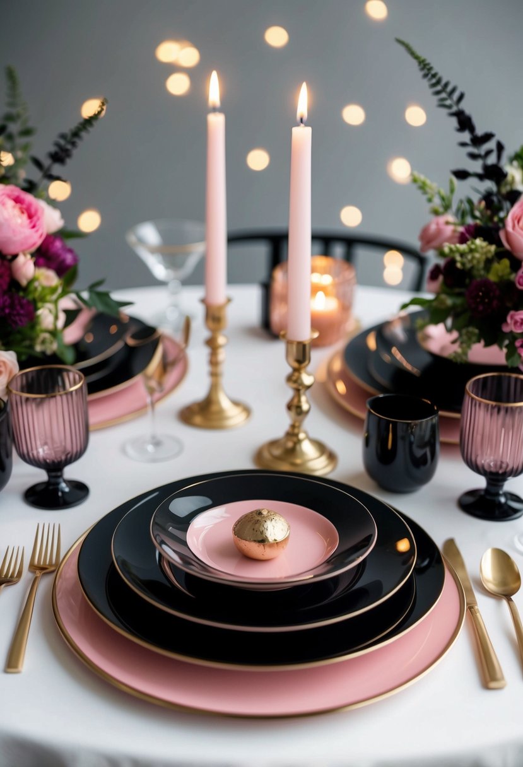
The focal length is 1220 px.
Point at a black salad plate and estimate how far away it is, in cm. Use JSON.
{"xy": [238, 640], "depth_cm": 92.9}
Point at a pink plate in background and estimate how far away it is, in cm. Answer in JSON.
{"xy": [252, 684], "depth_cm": 91.1}
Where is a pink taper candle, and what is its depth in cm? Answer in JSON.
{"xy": [301, 228], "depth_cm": 115.5}
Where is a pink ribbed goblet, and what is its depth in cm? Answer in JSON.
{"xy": [52, 429], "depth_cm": 113.6}
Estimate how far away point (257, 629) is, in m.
0.906
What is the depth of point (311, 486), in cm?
108.8
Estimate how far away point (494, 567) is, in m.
1.046
